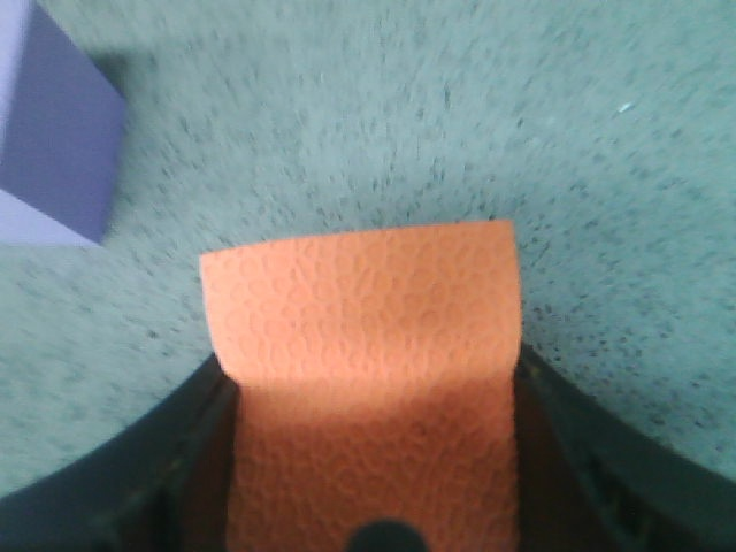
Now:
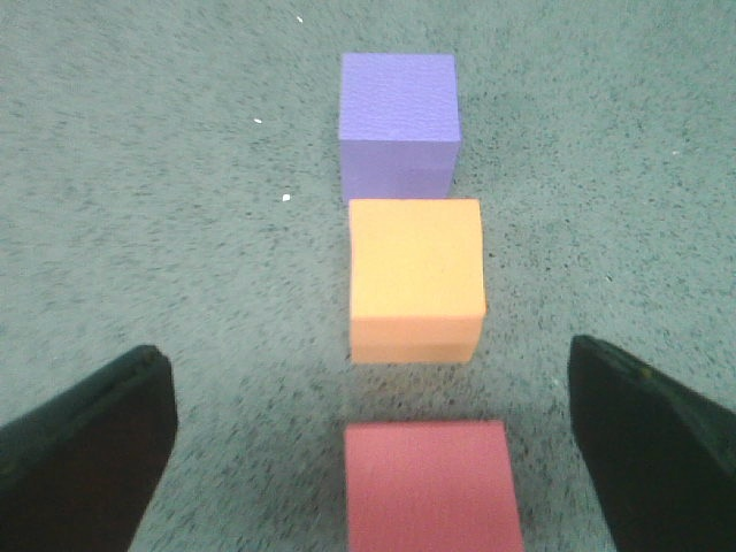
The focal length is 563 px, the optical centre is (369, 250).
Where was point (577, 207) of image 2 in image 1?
hidden
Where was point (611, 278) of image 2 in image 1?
hidden
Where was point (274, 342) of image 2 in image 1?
out of view
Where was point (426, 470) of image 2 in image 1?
out of view
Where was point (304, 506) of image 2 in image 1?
out of view
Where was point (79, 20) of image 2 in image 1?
out of view
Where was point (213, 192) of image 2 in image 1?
out of view
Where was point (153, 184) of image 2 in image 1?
out of view
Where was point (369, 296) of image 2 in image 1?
out of view
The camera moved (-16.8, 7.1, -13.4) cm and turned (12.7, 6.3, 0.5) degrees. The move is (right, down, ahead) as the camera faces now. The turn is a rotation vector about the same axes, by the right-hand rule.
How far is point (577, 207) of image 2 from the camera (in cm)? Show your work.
In image 1: hidden, so can't triangulate
Estimated depth ≈ 33.2 cm
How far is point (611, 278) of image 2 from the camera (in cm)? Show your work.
In image 1: hidden, so can't triangulate
Estimated depth ≈ 30.9 cm
